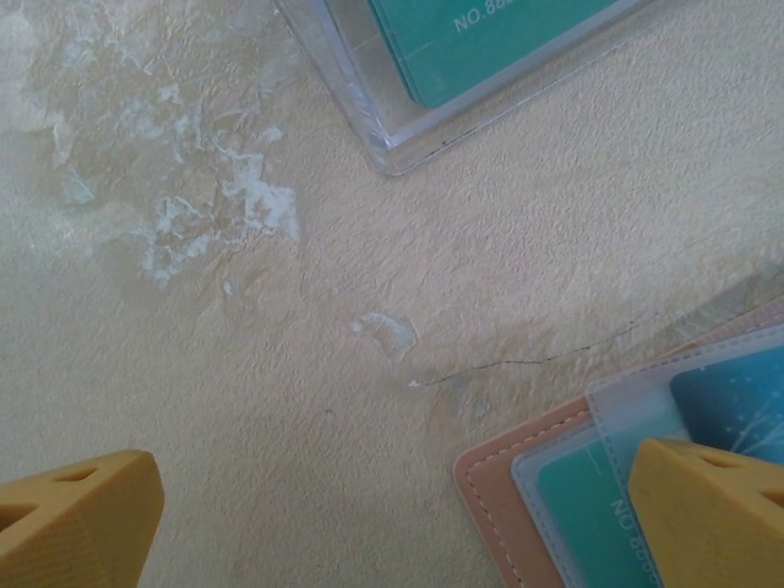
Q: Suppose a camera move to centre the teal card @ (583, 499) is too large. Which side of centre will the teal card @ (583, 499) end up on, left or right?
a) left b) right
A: a
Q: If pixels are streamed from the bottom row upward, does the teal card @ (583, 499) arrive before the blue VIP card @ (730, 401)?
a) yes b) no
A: a
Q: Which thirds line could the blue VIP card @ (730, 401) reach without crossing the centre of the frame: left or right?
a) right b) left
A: a
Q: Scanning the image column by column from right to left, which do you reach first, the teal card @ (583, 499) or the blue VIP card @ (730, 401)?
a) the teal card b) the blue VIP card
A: b
